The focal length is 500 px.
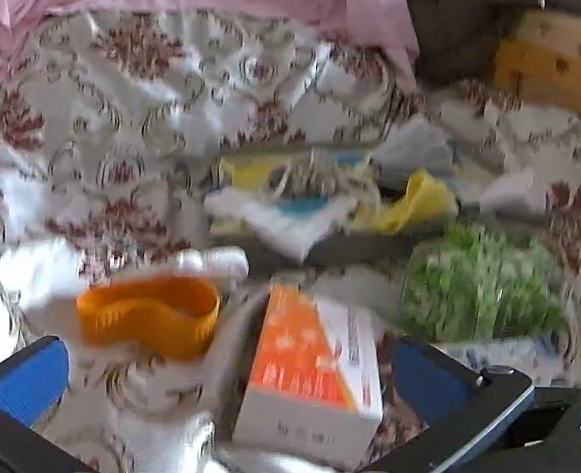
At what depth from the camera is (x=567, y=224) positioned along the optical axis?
0.53m

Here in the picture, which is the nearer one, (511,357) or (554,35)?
(511,357)

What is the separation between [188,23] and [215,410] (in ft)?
2.36

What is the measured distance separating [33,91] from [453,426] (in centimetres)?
72.6

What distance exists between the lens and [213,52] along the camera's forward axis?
2.553 feet

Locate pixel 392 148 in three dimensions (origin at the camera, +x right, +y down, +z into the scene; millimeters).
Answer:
(108, -91, 515)

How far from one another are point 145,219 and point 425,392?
42.3cm

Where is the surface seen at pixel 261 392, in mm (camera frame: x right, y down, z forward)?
(-14, 83, 261)

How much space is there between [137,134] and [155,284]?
35.3 centimetres

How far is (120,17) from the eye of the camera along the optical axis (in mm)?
782

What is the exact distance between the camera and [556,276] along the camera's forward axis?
408mm

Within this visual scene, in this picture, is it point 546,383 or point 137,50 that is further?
point 137,50

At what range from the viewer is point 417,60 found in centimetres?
93.4

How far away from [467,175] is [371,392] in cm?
46.6

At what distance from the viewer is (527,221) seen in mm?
463

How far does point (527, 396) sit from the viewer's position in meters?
0.09

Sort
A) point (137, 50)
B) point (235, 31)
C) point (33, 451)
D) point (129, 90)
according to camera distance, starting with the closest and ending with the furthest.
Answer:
point (33, 451) → point (129, 90) → point (137, 50) → point (235, 31)

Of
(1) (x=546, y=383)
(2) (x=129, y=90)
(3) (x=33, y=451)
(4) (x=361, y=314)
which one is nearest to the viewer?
(3) (x=33, y=451)

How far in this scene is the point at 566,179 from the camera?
0.58 meters

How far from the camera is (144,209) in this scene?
0.52 meters

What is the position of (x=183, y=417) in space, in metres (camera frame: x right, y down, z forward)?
(-0.057, 0.101, 0.262)

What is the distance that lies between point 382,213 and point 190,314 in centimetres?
20.7

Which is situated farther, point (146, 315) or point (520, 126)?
point (520, 126)
